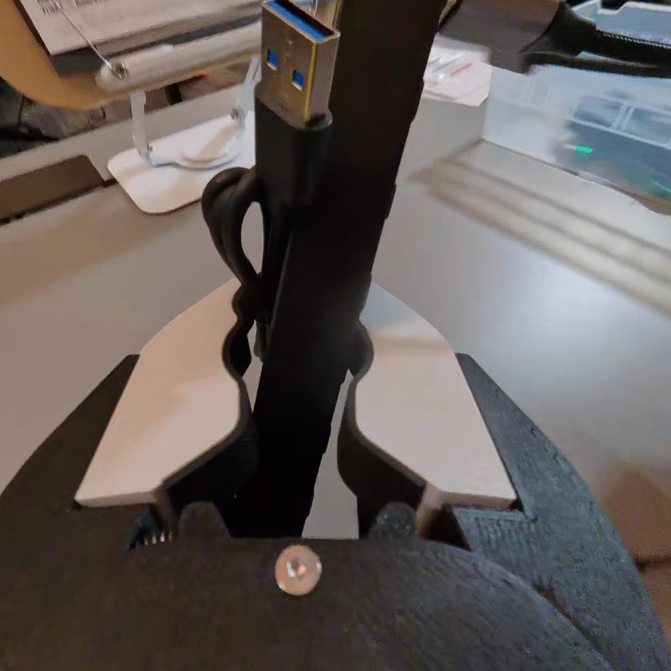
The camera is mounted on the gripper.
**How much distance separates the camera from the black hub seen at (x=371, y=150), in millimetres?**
78 mm

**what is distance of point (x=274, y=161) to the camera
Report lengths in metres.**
0.073 m

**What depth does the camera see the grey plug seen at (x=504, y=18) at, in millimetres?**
83 mm

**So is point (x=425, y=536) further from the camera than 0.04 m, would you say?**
yep

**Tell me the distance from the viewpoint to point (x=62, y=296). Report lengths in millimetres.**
318 mm

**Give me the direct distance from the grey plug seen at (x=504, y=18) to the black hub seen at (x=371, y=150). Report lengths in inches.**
1.7 in

